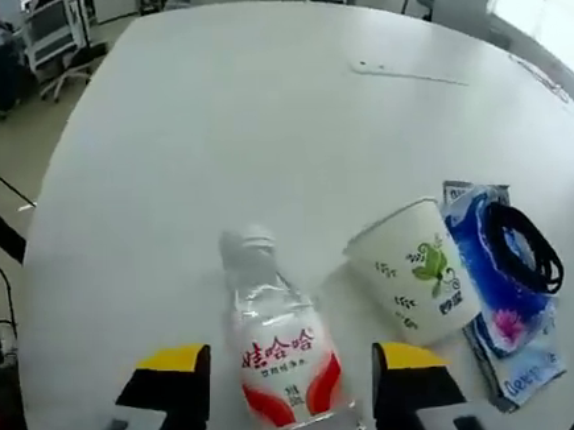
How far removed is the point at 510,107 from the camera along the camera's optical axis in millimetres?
447

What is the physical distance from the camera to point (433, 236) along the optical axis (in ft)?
0.480

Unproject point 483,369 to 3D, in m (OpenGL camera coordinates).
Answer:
(0.151, -0.118, -0.149)

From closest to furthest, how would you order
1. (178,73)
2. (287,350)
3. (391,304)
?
(287,350) → (391,304) → (178,73)

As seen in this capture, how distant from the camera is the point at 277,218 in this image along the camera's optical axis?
0.222 meters

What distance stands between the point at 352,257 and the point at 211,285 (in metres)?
0.098

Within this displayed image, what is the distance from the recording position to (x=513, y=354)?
5.80 inches

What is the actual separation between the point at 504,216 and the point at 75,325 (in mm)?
392

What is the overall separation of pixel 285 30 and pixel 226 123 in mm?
374

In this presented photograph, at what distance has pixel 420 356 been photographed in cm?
7.9

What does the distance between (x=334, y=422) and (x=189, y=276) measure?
5.40 inches

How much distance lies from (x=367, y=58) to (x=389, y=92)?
0.443 ft

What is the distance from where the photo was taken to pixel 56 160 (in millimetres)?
249

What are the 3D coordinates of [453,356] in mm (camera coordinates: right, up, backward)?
(123, -104, -160)

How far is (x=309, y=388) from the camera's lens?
4.04 inches

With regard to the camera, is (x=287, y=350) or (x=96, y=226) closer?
(x=287, y=350)

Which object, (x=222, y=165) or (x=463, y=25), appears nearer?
(x=222, y=165)

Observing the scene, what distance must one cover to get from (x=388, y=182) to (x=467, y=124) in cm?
23.4

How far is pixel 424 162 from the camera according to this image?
27.9 centimetres

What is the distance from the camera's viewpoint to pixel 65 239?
193 mm

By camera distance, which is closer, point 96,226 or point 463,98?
point 96,226

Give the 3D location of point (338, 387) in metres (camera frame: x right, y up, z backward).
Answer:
(0.023, -0.076, -0.105)

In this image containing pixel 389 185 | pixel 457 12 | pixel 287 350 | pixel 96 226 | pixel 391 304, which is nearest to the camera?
pixel 287 350
